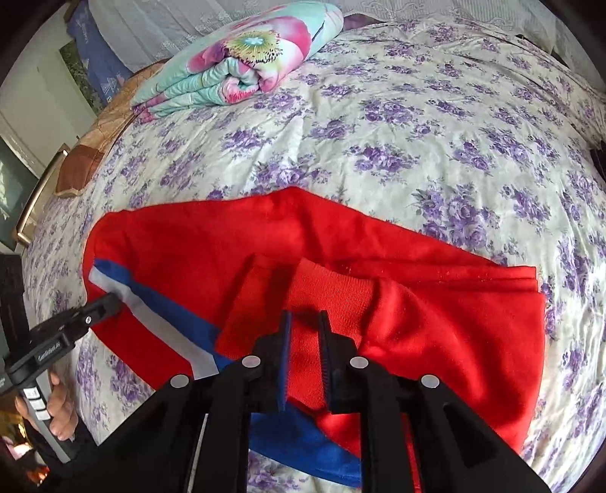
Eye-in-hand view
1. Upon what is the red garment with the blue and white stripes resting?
On a white sheet with purple flowers
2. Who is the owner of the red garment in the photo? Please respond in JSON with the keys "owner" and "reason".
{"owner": null, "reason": "The photo does not show who owns the garment, so this cannot be determined"}
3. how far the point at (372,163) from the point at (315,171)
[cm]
5.5 cm.
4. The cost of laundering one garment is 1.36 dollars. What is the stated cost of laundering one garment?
The stated cost of laundering one garment is 1.36 dollars.
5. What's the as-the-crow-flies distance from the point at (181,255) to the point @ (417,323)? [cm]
17.6 cm.
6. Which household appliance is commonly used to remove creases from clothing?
A clothes iron
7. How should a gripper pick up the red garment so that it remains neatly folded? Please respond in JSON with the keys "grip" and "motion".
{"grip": "Grasp all of the folded layers together, gently but firmly", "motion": "Lift slowly and keep the garment level"}
